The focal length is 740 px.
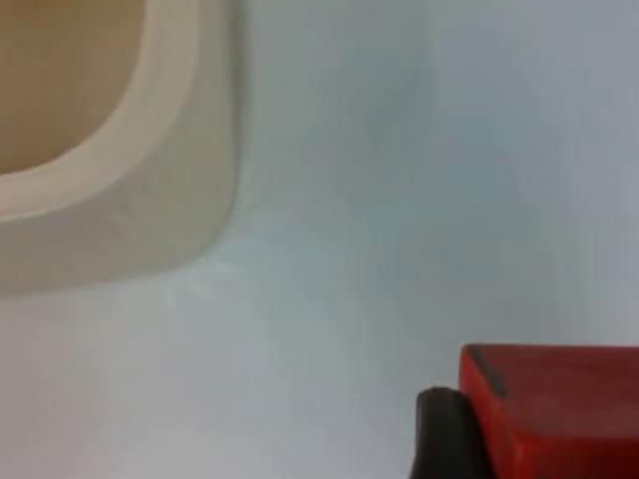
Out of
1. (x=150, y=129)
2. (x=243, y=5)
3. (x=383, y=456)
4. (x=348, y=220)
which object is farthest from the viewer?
(x=243, y=5)

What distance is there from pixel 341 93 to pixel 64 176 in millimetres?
194

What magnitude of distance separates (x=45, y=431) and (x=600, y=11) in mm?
387

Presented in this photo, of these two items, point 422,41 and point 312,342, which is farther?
point 422,41

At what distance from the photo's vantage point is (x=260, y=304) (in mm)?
401

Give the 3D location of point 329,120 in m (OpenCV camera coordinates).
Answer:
(0.006, -0.070, 0.433)

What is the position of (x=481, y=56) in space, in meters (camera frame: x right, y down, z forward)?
(0.095, -0.107, 0.431)

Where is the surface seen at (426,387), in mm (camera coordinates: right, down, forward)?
(54, 74, 369)

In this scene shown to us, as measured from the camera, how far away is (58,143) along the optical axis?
1.521 feet

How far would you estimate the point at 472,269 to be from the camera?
387mm

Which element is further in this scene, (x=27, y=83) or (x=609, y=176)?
(x=27, y=83)

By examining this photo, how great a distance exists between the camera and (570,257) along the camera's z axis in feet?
1.25

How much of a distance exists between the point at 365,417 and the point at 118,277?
0.514 ft

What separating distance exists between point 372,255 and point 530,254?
0.271ft

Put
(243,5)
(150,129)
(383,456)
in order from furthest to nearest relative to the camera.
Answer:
(243,5)
(383,456)
(150,129)

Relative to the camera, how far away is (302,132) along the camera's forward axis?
0.43 meters

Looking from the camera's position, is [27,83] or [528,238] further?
[27,83]

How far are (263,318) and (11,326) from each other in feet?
0.48

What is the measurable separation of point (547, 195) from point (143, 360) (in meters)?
0.23

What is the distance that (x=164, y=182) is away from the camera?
1.043 ft

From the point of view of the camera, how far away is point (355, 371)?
378mm

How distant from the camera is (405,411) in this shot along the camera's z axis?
367mm

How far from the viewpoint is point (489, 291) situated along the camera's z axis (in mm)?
381
